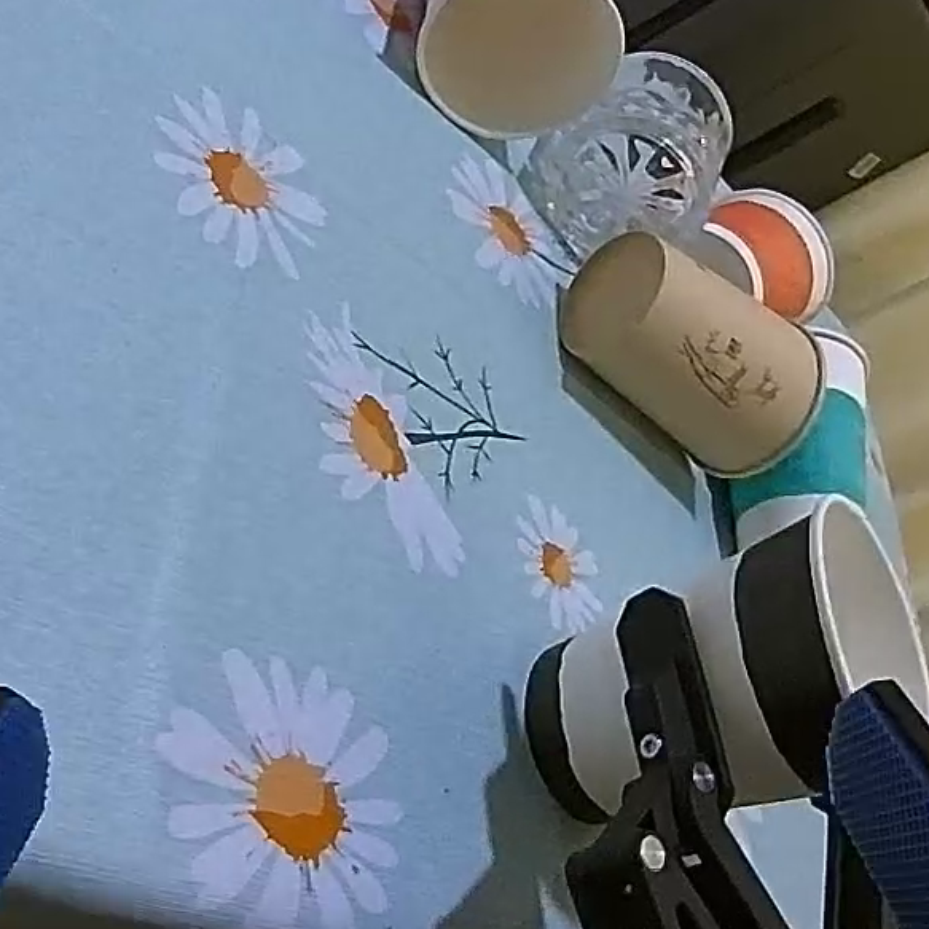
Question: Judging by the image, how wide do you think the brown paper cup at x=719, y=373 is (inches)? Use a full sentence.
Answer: The width across the brown paper cup at x=719, y=373 works out to 2.2 inches.

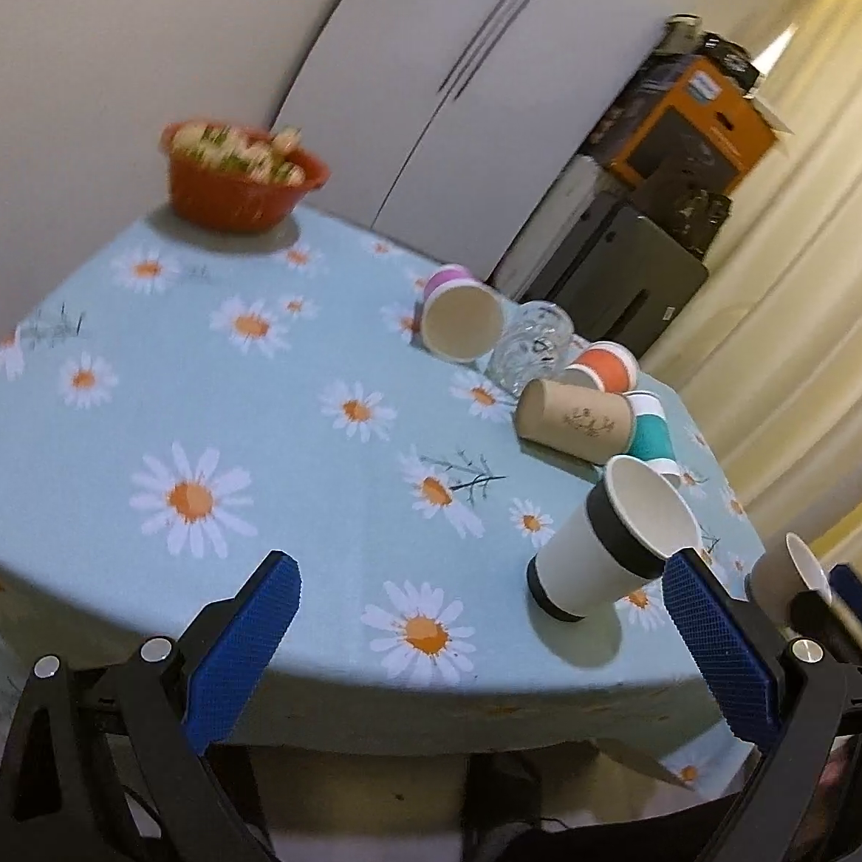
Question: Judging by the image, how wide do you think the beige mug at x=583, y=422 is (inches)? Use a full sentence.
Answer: The width across the beige mug at x=583, y=422 works out to 2.2 inches.

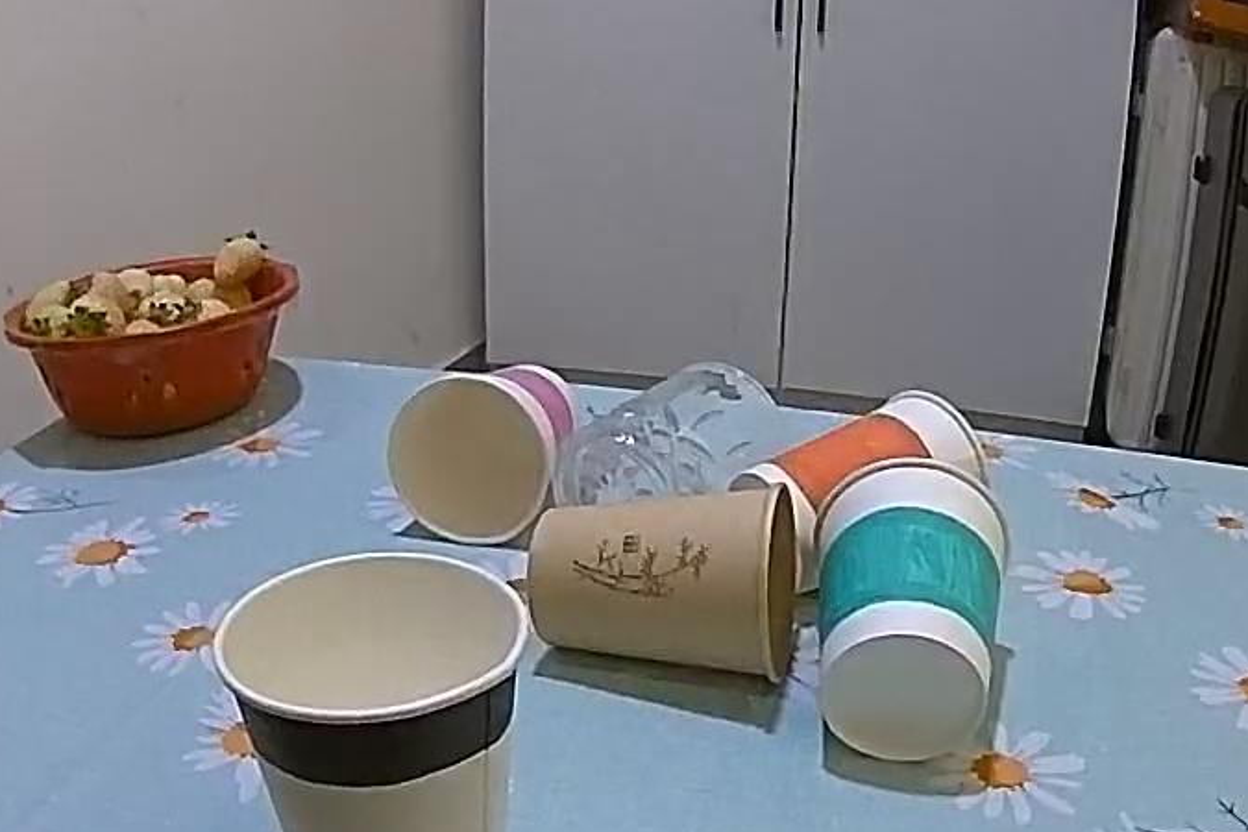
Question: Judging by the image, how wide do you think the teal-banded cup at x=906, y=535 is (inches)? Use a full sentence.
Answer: The width across the teal-banded cup at x=906, y=535 works out to 2.3 inches.

